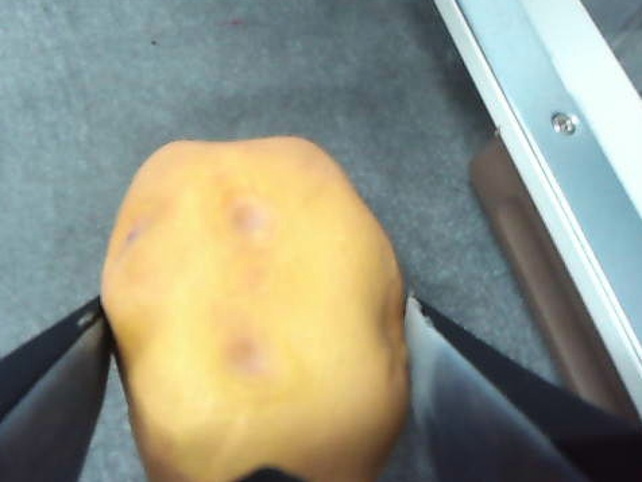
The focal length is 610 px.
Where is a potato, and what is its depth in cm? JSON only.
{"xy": [252, 290], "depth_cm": 10.5}
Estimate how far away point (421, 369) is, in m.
0.117
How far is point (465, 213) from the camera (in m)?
0.183
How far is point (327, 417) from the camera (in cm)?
9.6
